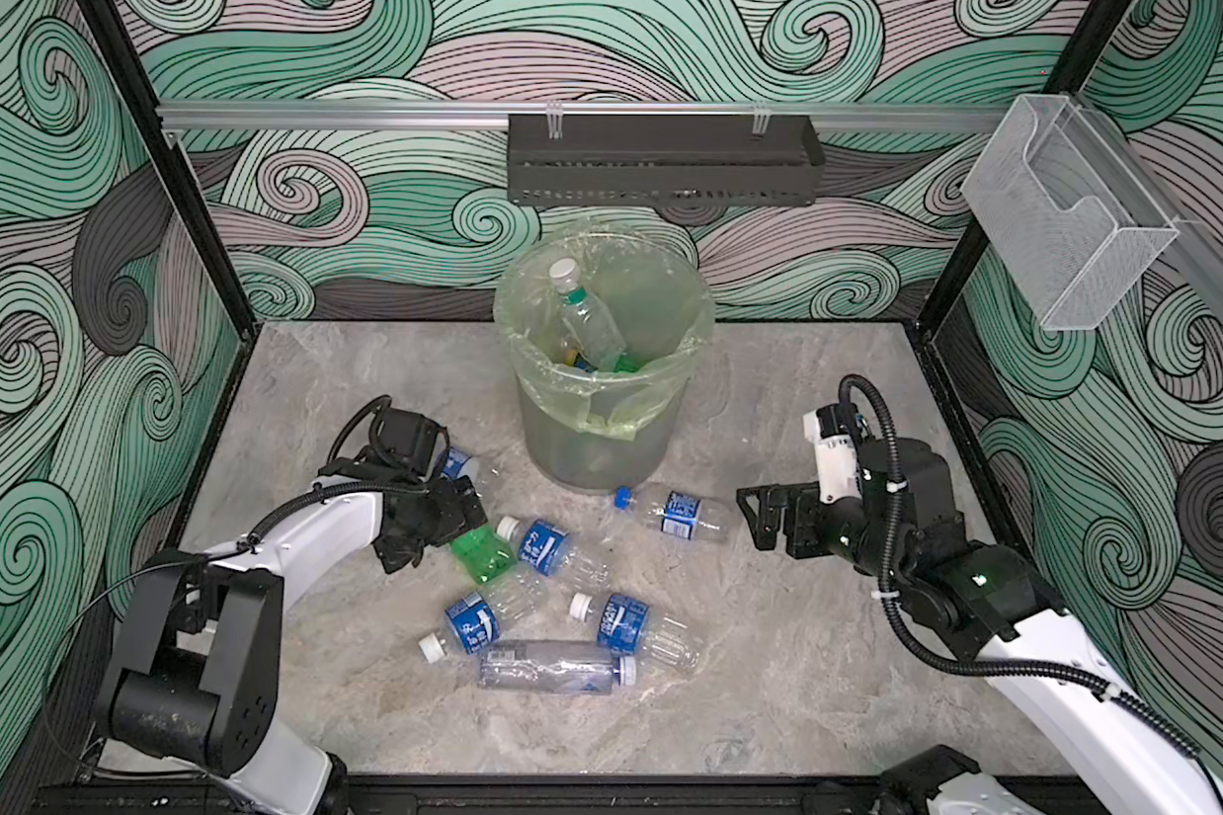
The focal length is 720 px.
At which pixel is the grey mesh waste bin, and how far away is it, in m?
(571, 451), 0.965 m
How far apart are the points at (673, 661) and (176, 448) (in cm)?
77.1
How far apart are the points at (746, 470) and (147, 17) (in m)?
0.987
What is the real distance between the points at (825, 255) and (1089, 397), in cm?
41.8
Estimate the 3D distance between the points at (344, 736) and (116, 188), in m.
0.735
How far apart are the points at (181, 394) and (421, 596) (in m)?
0.488
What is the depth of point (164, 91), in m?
0.955
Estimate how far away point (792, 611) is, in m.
0.911
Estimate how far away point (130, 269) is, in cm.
95.4
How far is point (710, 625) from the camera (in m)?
0.896
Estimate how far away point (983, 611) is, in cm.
50.9
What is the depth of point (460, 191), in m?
1.082
